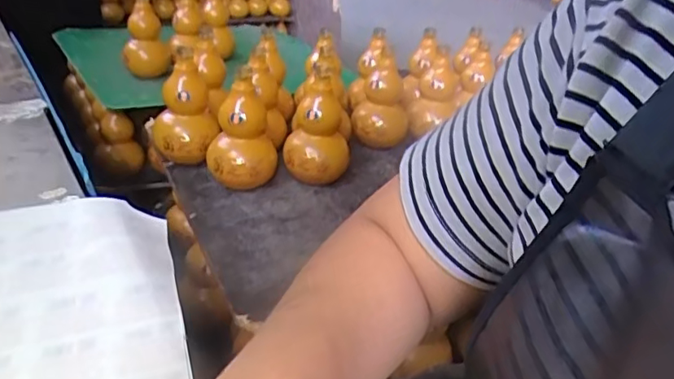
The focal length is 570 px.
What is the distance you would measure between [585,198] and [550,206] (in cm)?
1.6

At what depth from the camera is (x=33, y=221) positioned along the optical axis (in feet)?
1.705

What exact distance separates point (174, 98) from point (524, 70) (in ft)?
2.092

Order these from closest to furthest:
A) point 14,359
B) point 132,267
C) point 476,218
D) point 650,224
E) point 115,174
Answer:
point 650,224 → point 476,218 → point 14,359 → point 132,267 → point 115,174

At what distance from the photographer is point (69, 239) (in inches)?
19.51

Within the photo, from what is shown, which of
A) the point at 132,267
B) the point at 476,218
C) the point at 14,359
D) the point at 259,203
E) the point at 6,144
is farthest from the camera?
the point at 259,203

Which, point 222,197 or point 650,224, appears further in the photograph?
point 222,197

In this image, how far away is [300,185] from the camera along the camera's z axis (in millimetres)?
865

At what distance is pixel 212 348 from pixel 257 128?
31.8 cm

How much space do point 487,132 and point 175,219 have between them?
790 mm

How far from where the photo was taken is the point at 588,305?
8.32 inches

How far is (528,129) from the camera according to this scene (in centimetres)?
25.8

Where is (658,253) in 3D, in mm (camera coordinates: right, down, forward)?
(105, 21, 187)

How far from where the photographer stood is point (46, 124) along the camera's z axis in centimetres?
69.1

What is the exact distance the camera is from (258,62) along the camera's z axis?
2.756 ft

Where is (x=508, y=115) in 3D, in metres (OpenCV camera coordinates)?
(0.082, -0.035, 0.272)

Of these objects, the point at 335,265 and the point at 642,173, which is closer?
the point at 642,173

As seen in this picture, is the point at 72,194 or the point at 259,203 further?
the point at 259,203

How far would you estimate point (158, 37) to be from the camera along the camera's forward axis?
1222 mm

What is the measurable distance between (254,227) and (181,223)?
0.927 ft

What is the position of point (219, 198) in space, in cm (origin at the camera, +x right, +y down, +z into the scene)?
(-16.7, 1.2, 81.3)

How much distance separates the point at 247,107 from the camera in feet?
2.508

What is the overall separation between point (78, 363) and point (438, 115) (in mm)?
808
